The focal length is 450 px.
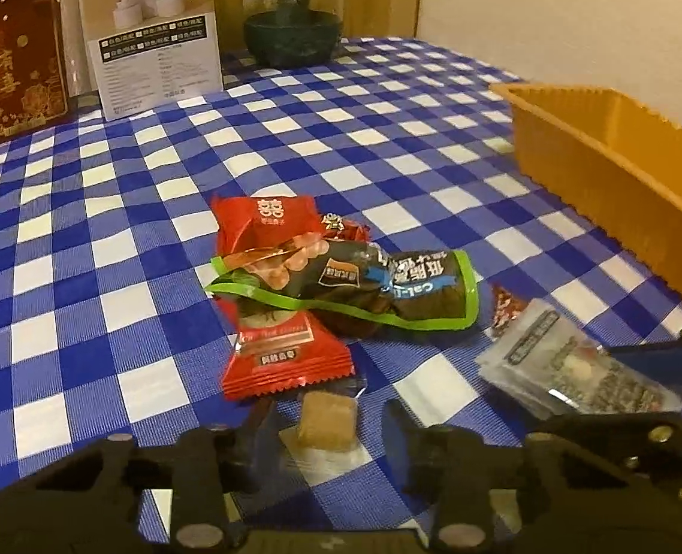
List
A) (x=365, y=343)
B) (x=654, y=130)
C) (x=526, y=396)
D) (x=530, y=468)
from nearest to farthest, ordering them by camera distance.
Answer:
(x=530, y=468), (x=526, y=396), (x=365, y=343), (x=654, y=130)

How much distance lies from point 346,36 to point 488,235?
0.525m

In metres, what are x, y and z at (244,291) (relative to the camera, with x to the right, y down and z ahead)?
(-0.037, 0.006, 0.169)

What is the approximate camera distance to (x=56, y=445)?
0.486ft

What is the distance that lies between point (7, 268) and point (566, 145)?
37.7 cm

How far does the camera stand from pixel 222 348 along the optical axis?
0.646 feet

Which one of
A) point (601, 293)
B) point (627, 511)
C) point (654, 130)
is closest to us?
point (627, 511)

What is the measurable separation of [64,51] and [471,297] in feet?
1.485

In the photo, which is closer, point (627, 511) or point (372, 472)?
point (627, 511)

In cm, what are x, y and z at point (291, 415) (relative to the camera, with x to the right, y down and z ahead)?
(-2.0, 5.5, 17.2)

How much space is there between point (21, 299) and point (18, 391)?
6.8 centimetres

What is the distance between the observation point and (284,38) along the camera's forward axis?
0.480 metres

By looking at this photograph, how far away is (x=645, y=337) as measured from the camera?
20.8 cm

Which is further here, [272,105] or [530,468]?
[272,105]

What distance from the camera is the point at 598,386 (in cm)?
14.3

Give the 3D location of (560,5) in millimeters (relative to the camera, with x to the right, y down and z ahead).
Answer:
(295, -367, 467)

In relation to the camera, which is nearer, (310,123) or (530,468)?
(530,468)

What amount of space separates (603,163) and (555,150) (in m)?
0.045

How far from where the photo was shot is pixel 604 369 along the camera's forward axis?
0.147 m

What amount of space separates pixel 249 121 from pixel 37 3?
264 mm

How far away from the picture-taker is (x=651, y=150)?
14.09 inches

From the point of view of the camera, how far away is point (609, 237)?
279 mm

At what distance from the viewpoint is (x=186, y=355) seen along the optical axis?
0.192 meters
